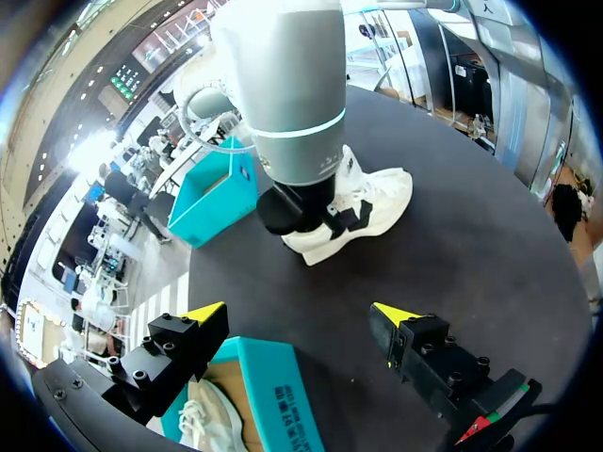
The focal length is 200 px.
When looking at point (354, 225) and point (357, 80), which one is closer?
point (354, 225)

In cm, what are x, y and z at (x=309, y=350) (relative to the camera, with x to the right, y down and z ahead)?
(1.8, 21.7, 31.3)

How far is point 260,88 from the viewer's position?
0.11 m

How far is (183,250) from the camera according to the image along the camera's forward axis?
2.30m

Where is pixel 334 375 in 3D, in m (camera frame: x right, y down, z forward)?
(0.060, 0.245, 0.269)

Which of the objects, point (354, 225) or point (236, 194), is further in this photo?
point (236, 194)

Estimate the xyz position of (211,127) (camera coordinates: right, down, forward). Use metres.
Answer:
(-1.124, -1.314, 2.119)

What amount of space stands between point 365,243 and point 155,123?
700.7 centimetres

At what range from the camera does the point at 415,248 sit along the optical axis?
323 mm

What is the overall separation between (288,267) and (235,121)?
2.54m

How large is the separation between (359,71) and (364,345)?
15.137 feet

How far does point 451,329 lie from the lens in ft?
0.72

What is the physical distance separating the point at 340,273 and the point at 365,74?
13.355ft

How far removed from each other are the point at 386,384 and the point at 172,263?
279.2cm

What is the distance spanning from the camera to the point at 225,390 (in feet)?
1.04

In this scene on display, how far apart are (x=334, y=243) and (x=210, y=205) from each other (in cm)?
38.2

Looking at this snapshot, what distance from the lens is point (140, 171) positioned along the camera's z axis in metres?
4.34

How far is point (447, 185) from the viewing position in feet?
1.13

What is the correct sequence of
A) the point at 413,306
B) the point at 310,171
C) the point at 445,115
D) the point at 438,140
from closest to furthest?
the point at 310,171 → the point at 413,306 → the point at 438,140 → the point at 445,115

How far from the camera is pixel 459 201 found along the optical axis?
31.4 centimetres

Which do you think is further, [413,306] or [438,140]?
[438,140]

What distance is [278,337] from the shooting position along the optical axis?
354 millimetres

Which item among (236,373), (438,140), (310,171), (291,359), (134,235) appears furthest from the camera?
(134,235)
